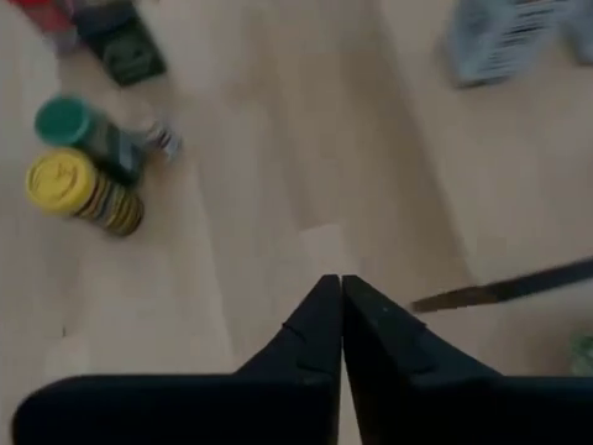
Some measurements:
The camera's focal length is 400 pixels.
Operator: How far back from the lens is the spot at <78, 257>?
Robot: Looks like 15.8 in.
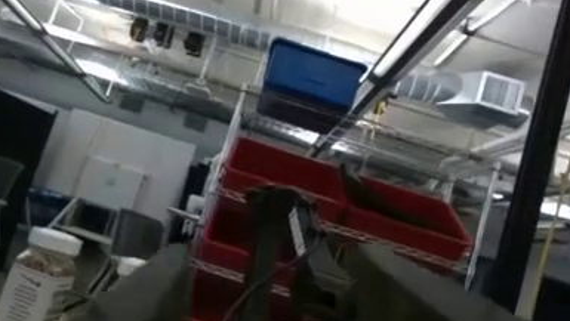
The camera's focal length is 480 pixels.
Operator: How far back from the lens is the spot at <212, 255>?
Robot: Looks like 80.4 in.
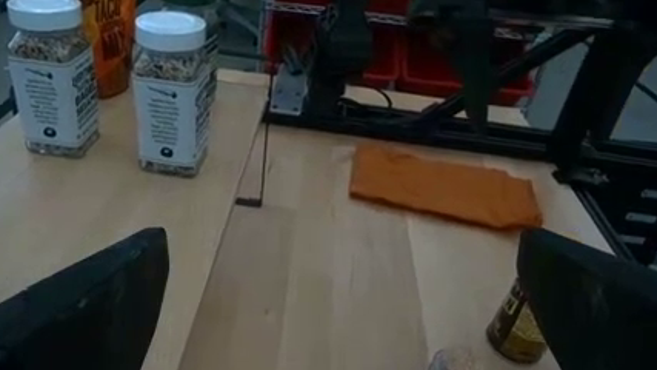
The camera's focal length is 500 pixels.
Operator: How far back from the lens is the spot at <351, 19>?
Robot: Looks like 25.1 in.
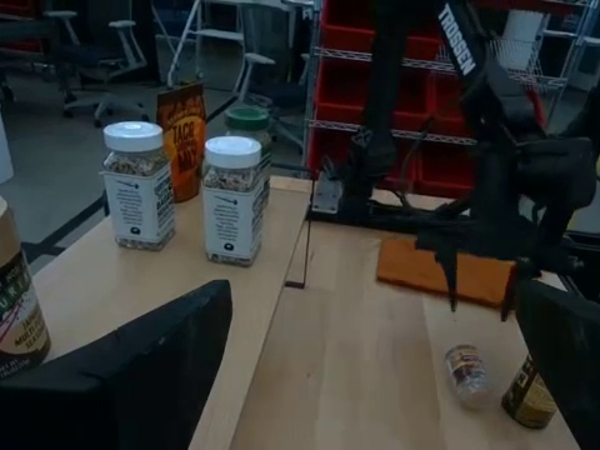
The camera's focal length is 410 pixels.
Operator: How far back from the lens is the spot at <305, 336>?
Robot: Looks like 19.3 in.
